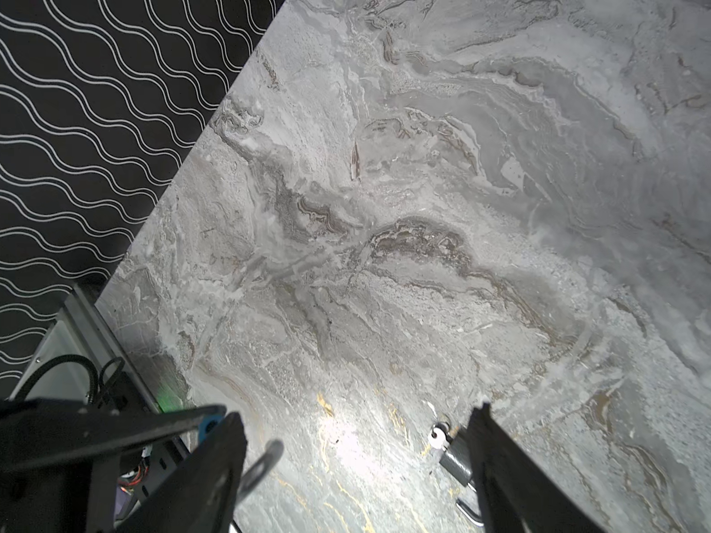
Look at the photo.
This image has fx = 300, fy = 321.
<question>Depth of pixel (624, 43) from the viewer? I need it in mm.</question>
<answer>304 mm.</answer>
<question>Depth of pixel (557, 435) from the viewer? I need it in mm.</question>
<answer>264 mm.</answer>
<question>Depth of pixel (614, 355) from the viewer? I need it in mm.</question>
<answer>260 mm.</answer>
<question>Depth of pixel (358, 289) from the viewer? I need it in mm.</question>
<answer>353 mm.</answer>
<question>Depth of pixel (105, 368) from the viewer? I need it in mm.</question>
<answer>456 mm.</answer>
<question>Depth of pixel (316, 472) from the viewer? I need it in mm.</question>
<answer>329 mm.</answer>
